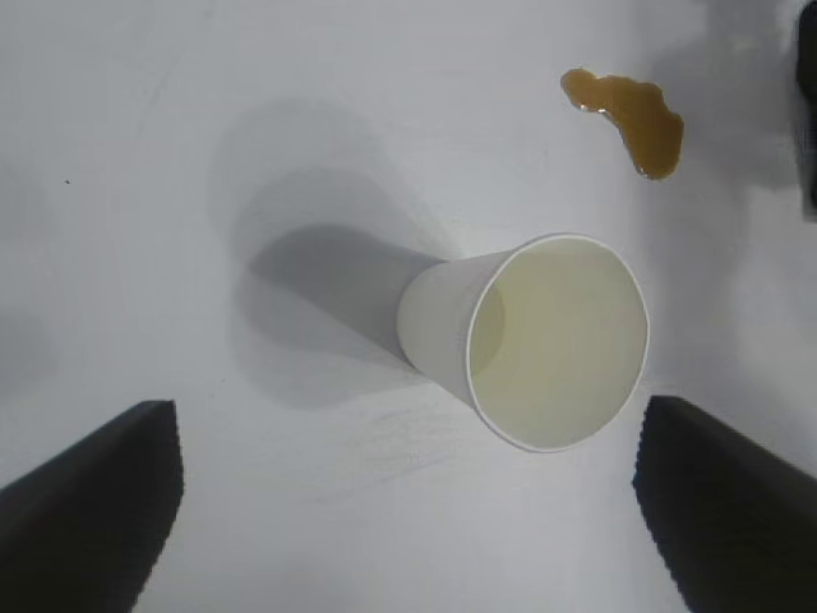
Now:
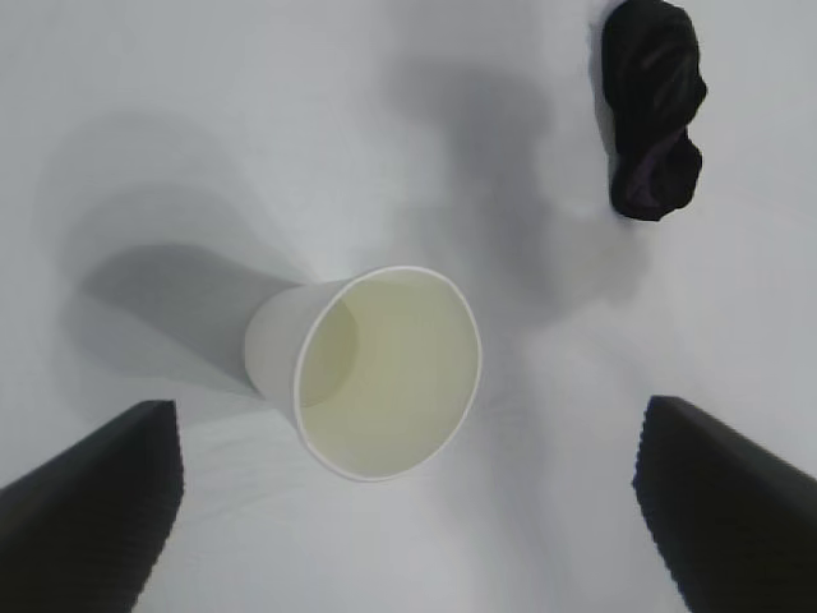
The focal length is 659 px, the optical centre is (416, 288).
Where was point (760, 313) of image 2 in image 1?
out of view
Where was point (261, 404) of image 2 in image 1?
[415, 377]
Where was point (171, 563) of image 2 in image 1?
[338, 531]
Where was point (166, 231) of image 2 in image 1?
[323, 211]
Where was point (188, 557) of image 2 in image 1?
[353, 526]
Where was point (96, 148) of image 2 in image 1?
[258, 134]
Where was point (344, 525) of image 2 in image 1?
[497, 500]
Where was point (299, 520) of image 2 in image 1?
[454, 494]
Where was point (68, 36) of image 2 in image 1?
[230, 27]
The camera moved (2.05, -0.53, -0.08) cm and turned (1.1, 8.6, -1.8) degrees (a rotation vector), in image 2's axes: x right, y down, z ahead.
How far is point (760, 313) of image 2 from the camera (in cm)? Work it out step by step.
Same point in image 1: out of view, so can't triangulate
Depth ≈ 46.4 cm
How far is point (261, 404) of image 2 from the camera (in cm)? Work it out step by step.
Same point in image 1: (415, 377)
Lens distortion: small
With the camera's turn undone = (415, 377) rotated by (-1.1, -8.6, 1.8) degrees = (312, 389)
Parallax in x = 312 - 261 = 51 px
Pixels from centre = 312 - 416 = -104 px
Depth = (focal length · move right - pixels from centre · move ahead) / parallax = (659 · 2.05 - (-104) · (-0.08)) / 51 = (1350.95 - 8.32) / 51 = 1342.63 / 51 = 26.3 cm
